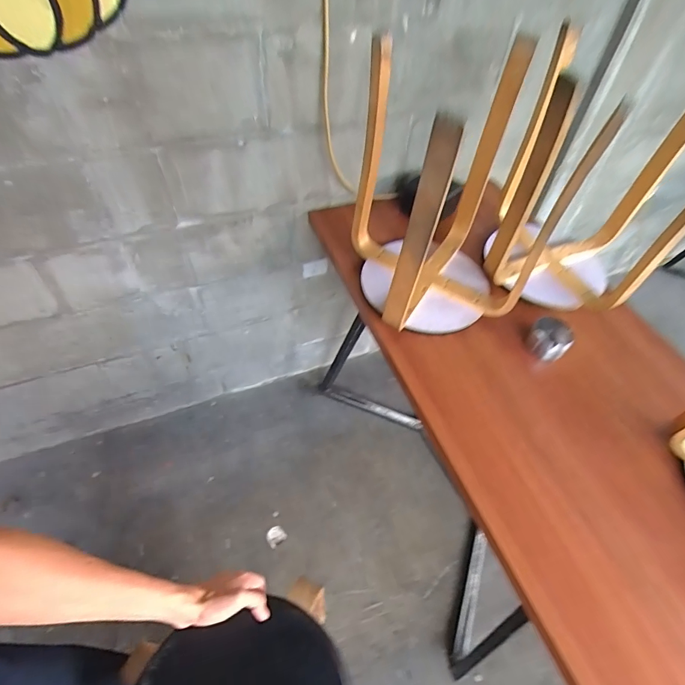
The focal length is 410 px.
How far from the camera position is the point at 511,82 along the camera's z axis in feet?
2.56

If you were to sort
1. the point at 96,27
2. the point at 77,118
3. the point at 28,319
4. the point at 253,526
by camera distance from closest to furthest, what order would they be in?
the point at 96,27, the point at 77,118, the point at 28,319, the point at 253,526

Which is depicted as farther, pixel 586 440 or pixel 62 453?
pixel 62 453

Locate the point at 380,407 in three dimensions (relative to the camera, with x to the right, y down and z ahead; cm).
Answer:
(14.2, 24.5, 155.4)

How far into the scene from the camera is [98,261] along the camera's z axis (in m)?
0.97

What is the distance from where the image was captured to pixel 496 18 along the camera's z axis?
1.05 m

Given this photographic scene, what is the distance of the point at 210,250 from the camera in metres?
1.07

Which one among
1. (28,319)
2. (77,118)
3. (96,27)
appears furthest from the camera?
(28,319)

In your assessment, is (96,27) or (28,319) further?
(28,319)

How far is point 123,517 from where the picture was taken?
4.308 ft

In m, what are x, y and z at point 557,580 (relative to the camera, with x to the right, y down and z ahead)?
(0.326, 0.361, 0.622)

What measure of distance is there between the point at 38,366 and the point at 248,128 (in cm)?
87.8

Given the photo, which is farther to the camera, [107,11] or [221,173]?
[221,173]

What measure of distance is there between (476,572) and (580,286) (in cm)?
88.7

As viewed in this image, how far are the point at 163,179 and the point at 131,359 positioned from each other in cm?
60.2

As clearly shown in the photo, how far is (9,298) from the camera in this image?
3.124 ft

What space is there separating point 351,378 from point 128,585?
4.156 ft

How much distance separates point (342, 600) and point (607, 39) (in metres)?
1.81

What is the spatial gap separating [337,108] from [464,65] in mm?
359

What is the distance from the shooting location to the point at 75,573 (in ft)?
1.45

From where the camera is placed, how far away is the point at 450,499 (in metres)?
1.36

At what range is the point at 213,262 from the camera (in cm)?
110.3

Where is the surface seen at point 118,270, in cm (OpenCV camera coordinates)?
(-55.3, -17.8, 101.2)
